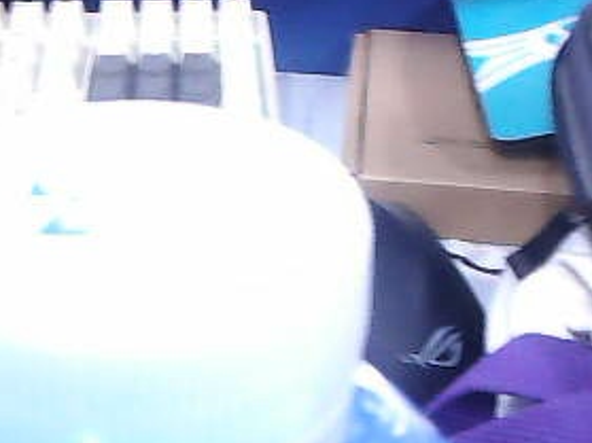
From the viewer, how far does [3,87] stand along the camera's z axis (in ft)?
1.398

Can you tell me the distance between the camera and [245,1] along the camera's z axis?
0.490m

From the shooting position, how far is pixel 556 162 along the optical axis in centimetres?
41.6

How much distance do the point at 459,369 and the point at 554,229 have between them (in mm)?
51

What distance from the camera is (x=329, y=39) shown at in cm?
55.2

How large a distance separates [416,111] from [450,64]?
62 mm

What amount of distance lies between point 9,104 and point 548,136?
0.233 metres

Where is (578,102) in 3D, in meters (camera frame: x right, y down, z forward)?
(0.090, -0.038, 0.312)

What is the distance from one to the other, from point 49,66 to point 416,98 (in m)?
0.177

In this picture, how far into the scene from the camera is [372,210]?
0.359m

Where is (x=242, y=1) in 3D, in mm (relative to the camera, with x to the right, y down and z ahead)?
(-27, -114, 489)

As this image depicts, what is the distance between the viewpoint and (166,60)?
0.443 metres

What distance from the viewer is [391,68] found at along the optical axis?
1.647 feet

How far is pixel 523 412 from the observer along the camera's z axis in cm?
23.7

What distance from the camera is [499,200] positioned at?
40.2 centimetres

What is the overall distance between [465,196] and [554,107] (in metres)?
0.083

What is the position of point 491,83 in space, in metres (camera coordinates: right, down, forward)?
(0.085, -0.060, 0.421)
